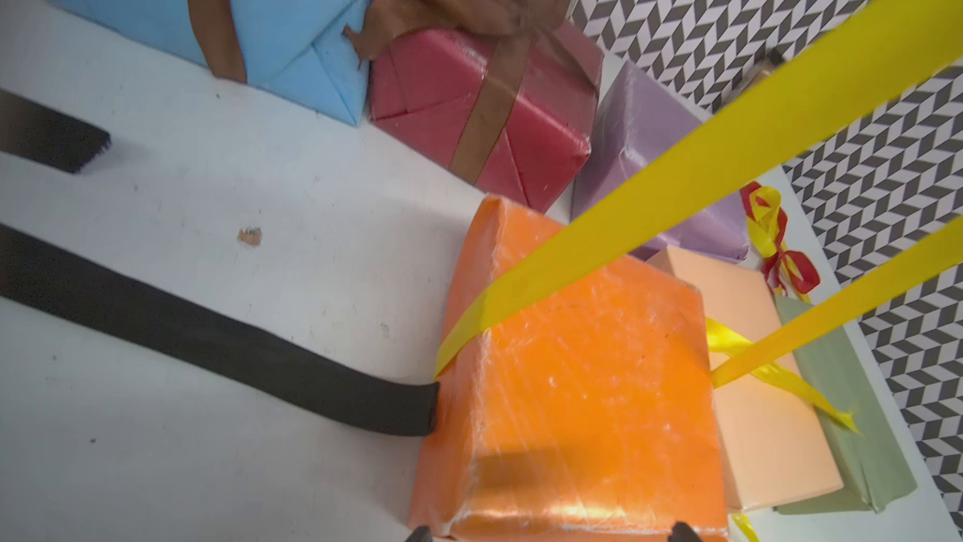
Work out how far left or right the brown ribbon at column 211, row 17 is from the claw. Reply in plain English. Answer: The left/right gap between the gripper fingers and the brown ribbon at column 211, row 17 measures 157 millimeters to the left.
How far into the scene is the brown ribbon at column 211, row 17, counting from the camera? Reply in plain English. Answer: The brown ribbon at column 211, row 17 appears at a camera distance of 179 millimeters.
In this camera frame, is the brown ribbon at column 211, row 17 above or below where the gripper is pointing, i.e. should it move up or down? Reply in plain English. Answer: The gripper, to aim squarely at the brown ribbon at column 211, row 17, must move in the image up.
